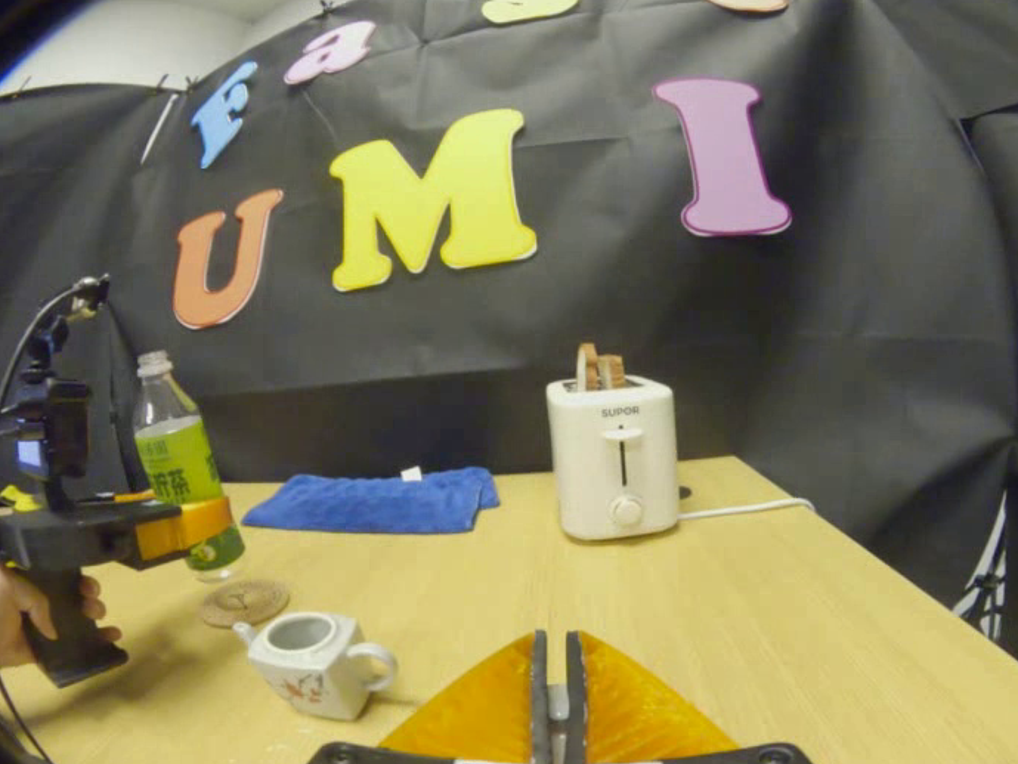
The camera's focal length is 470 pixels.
true width of the white toaster near x=615, y=461 (millimetres) ... 120
more distant of the blue cloth near x=374, y=501 / the wooden table near x=794, y=652 ... blue cloth
spatial distance the blue cloth near x=374, y=501 to the bottle near x=182, y=469 (millimetres) ... 350
front-most of the white toaster near x=615, y=461, the bottle near x=182, y=469 ... bottle
